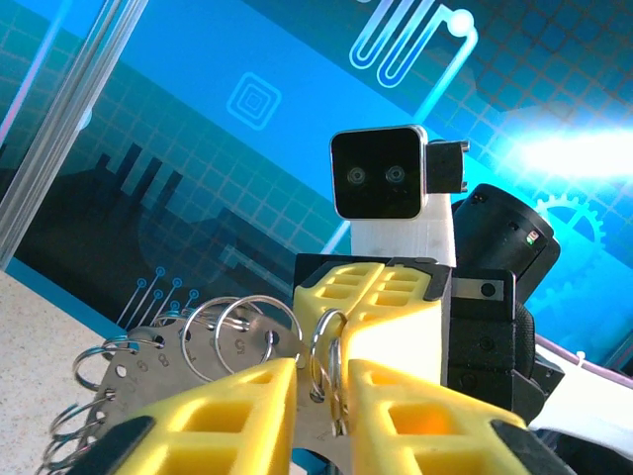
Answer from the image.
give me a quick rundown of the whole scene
Yellow gripper fingers are in the foreground, near a flat metal plate fitted with several wire rings. Another robot arm with yellow fingers and a two-lens camera module is facing this one. A blue printed backdrop fills most of the background, with a bright glare at the right.

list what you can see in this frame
Yellow gripper fingers, a flat metal plate with wire rings, another robot arm with a camera module, a speckled light surface and a printed blue backdrop.

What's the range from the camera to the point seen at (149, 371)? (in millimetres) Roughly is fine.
134 mm.

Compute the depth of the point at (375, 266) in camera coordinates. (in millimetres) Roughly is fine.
156 mm.

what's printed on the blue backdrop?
It has a grid pattern with circuit-style lines, nested rounded squares, a gear and a dark factory-like silhouette.

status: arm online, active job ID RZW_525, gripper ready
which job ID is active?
RZW_525

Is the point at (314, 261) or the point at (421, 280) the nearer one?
The point at (421, 280).

